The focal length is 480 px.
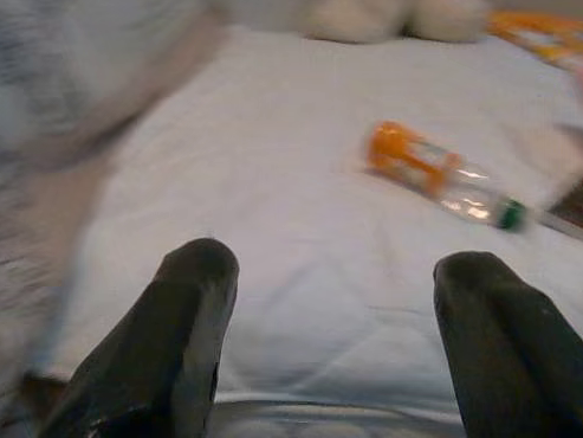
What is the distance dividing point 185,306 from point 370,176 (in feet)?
1.656

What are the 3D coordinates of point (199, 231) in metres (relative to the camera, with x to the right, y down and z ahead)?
(-0.089, 0.012, 0.466)

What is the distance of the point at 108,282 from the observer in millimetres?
412

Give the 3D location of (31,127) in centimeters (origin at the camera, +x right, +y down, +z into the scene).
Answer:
(-26.3, -9.2, 48.5)

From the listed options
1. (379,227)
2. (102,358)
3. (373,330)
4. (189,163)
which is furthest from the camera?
(189,163)

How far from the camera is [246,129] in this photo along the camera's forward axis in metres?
0.675

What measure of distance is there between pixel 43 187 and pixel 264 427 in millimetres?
316

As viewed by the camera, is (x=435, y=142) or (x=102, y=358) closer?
(x=102, y=358)

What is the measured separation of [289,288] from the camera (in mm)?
420

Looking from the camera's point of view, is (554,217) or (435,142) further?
(435,142)

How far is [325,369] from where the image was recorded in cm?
39.6

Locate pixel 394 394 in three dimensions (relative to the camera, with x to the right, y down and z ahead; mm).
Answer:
(85, 146, 394)

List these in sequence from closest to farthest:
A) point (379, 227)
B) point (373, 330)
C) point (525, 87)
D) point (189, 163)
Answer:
point (373, 330)
point (379, 227)
point (189, 163)
point (525, 87)

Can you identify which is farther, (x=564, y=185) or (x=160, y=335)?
(x=564, y=185)

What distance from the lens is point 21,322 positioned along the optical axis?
0.376 meters

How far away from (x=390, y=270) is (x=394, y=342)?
0.223 ft

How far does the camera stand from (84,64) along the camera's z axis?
592 mm

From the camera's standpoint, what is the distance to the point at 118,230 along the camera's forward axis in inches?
18.16

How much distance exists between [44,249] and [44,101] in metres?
0.171

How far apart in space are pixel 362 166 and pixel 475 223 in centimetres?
15.4

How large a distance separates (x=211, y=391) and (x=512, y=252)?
44.0cm

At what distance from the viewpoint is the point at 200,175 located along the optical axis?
55.4cm

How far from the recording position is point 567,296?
1.381ft
